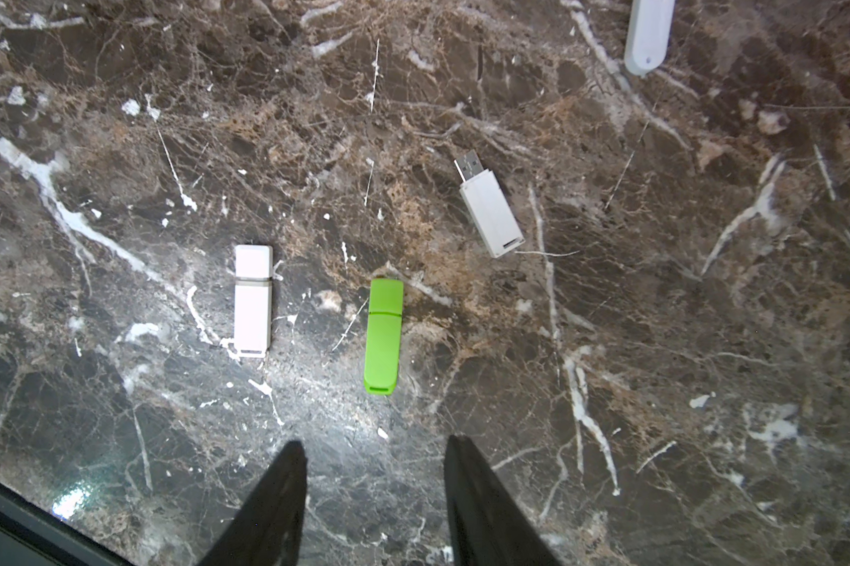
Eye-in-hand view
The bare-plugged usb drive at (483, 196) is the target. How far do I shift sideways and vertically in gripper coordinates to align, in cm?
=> right: 5.5 centimeters, then up: 4.0 centimeters
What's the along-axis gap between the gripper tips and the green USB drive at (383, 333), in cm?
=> 8.4 centimeters
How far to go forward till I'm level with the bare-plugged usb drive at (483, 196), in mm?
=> 111 millimeters
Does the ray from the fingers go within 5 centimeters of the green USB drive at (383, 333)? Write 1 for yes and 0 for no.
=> 1
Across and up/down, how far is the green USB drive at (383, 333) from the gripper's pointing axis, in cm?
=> right: 0.3 centimeters, then down: 2.3 centimeters
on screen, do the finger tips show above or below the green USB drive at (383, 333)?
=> below
